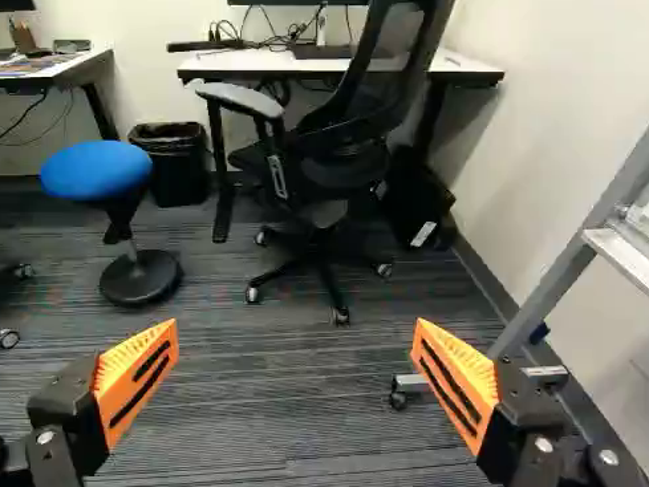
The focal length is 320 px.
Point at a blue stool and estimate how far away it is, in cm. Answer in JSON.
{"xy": [105, 175], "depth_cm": 90.7}
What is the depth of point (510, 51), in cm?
118.0
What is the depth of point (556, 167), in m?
1.008
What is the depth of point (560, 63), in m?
0.973
